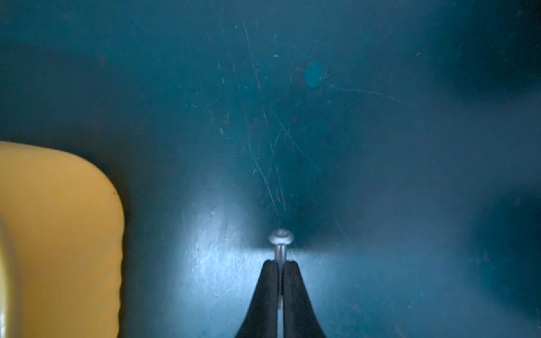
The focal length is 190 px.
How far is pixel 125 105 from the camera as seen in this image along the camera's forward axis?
121 mm

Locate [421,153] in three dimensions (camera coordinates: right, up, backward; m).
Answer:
(0.097, 0.008, -0.123)

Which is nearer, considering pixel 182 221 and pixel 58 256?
pixel 58 256

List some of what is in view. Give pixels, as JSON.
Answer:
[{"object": "lone screw", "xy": [281, 237]}]

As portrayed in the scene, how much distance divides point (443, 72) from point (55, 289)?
0.228 meters

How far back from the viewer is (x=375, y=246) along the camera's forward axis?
127 millimetres

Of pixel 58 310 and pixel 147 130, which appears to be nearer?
pixel 58 310

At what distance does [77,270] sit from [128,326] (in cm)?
7.1

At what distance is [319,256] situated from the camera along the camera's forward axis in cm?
12.7

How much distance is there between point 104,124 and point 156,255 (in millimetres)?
86

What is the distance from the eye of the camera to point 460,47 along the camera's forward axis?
0.389 feet

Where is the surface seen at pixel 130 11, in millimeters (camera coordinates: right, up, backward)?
(-89, 91, -119)

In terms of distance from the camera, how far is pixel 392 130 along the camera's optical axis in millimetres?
122

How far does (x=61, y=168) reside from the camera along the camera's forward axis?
0.095 metres

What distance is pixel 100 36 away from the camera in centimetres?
11.9

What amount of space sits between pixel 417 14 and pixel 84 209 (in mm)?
216

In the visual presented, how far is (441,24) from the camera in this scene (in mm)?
118
